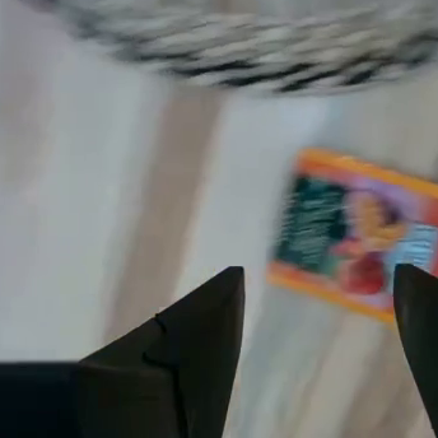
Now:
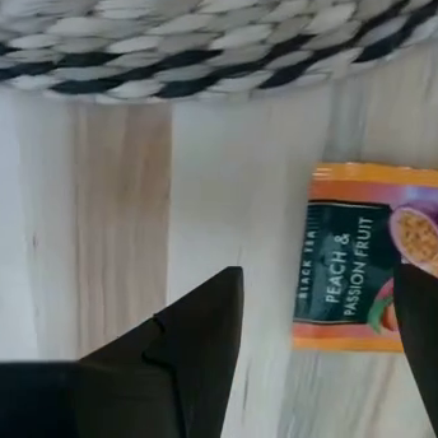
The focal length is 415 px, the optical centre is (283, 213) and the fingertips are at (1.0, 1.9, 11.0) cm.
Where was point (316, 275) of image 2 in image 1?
[294, 230]
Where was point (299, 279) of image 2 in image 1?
[282, 229]
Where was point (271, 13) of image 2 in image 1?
[293, 46]
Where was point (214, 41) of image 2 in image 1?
[259, 57]
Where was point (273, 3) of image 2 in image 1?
[295, 40]
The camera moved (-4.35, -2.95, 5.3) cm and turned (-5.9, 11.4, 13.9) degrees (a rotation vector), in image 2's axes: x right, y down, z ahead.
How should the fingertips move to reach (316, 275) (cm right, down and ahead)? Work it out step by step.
Match in image 1: (294, 230)
Lens distortion: small
Without the rotation = (294, 230) rotated by (5.9, -11.4, -13.9) degrees = (210, 194)
Parallax in x = 210 - 316 = -106 px
Pixels from centre = 210 - 283 = -73 px
Depth = (focal length * move right - pixels from centre * move ahead) / parallax = (415 * (-4.35) - (-73) * 5.3) / (-106) = (-1805.25 - (-386.9)) / (-106) = -1418.35 / (-106) = 13.4 cm
Right of the camera = (x - centre x) * depth / focal length = (316 - 283) * 13.4 / 415 = 1.1 cm
Down from the camera = (y - centre y) * depth / focal length = (275 - 213) * 13.4 / 415 = 2.0 cm
From the fingertips = (right, down, depth) - fingertips = (1.1, 2.0, 13.4) - (1.0, 1.9, 11.0) = (0.1, 0.1, 2.4) cm
Between the fingers? no
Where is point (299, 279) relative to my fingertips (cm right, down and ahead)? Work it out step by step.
Match in image 1: (282, 229)
Lens distortion: small
Without the rotation = (282, 229) rotated by (5.9, -11.4, -13.9) degrees = (198, 196)
Parallax in x = 198 - 299 = -101 px
Pixels from centre = 198 - 283 = -85 px
Depth = (focal length * move right - pixels from centre * move ahead) / parallax = (415 * (-4.35) - (-85) * 5.3) / (-101) = (-1805.25 - (-450.5)) / (-101) = -1354.75 / (-101) = 13.4 cm
Right of the camera = (x - centre x) * depth / focal length = (299 - 283) * 13.4 / 415 = 0.5 cm
Down from the camera = (y - centre y) * depth / focal length = (279 - 213) * 13.4 / 415 = 2.1 cm
From the fingertips = (right, down, depth) - fingertips = (0.5, 2.1, 13.4) - (1.0, 1.9, 11.0) = (-0.5, 0.2, 2.4) cm
Between the fingers? no
